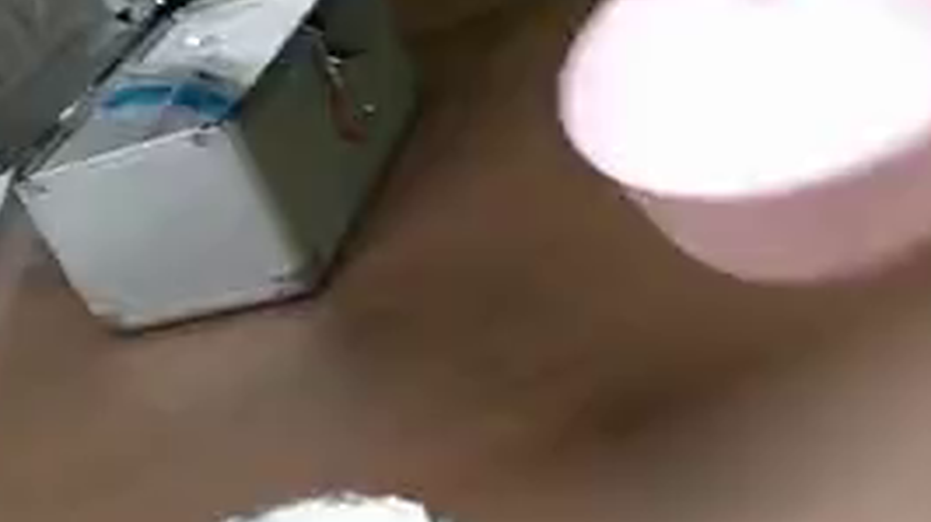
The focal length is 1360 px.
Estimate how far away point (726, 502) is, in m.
0.52
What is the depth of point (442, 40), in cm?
107.3
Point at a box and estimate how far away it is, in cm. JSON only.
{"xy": [218, 166], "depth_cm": 75.6}
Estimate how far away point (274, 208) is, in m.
0.77
